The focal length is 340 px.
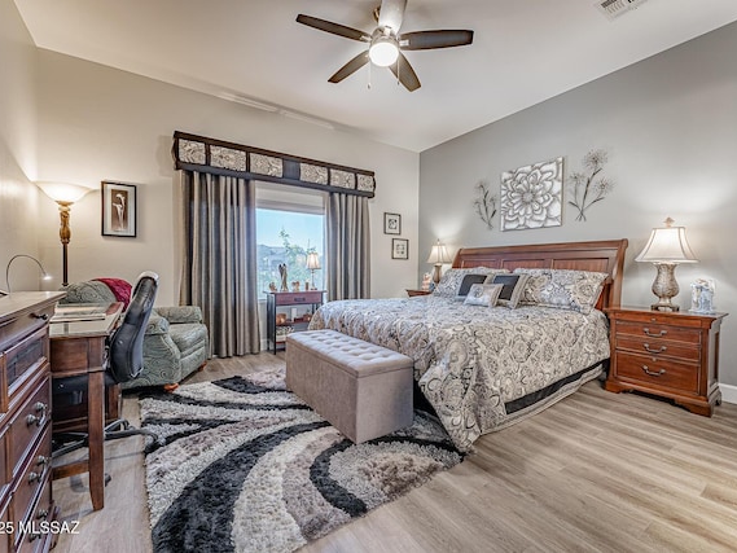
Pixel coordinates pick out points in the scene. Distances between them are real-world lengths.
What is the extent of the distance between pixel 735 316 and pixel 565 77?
2744 mm

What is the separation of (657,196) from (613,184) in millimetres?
413

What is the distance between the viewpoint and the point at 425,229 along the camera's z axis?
5834mm

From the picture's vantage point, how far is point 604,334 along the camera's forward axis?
3.10 m

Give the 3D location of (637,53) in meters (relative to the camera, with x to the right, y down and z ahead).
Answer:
(2.55, -2.10, 3.16)

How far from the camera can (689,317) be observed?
8.36 feet

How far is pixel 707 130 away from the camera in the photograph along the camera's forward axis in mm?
2883

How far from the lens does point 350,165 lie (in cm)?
517

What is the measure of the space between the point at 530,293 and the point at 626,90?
226cm

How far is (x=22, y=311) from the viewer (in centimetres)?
100

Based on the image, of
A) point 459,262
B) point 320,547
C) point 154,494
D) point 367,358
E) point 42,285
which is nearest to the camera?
point 320,547

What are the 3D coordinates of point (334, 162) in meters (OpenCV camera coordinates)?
(-0.48, -1.65, 5.01)

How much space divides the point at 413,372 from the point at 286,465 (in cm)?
93

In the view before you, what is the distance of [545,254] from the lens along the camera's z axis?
13.0 feet

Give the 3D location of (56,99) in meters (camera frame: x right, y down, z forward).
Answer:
(-2.97, -1.69, 3.38)

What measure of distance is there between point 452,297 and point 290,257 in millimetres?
2316

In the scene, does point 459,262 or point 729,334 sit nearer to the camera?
point 729,334

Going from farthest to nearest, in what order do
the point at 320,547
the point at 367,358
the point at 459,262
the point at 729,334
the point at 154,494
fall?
the point at 459,262
the point at 729,334
the point at 367,358
the point at 154,494
the point at 320,547

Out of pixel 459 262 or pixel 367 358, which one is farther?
pixel 459 262

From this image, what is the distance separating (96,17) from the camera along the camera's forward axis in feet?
9.36

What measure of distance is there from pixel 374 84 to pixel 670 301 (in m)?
3.53

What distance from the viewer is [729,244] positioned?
9.08ft

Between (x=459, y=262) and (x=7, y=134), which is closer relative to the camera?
(x=7, y=134)
